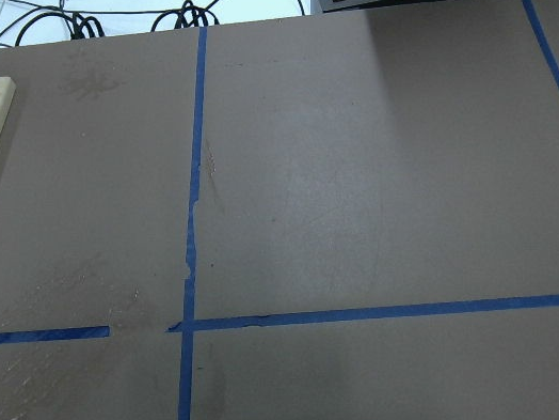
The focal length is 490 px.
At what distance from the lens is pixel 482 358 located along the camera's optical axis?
40.2cm

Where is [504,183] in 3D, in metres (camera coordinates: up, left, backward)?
(0.026, -0.217, -0.488)

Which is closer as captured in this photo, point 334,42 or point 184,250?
point 184,250

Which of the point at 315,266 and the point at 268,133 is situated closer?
the point at 315,266

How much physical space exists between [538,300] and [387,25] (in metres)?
0.37

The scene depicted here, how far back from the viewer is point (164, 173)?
1.704 feet

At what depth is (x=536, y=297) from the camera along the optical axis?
1.397 feet

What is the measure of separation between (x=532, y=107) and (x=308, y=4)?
406 millimetres

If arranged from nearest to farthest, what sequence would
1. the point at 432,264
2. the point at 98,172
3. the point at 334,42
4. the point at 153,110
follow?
the point at 432,264 → the point at 98,172 → the point at 153,110 → the point at 334,42

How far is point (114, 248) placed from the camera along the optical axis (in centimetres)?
47.5

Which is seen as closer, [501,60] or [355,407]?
[355,407]

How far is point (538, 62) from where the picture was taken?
1.861 ft

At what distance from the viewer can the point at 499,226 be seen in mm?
464

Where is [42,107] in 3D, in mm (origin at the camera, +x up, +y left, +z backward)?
(122, 284, -581)

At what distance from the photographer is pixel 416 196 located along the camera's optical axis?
0.49 metres

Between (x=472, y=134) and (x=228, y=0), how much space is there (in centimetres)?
49.3

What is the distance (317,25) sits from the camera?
622 millimetres

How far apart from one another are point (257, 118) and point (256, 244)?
15.8 cm

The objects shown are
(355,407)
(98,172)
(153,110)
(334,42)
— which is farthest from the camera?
(334,42)

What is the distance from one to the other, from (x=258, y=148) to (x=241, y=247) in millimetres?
120

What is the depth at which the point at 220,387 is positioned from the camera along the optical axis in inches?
15.73

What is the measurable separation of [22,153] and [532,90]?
56.6 cm

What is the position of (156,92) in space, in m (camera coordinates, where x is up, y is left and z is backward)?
(0.139, 0.146, -0.582)
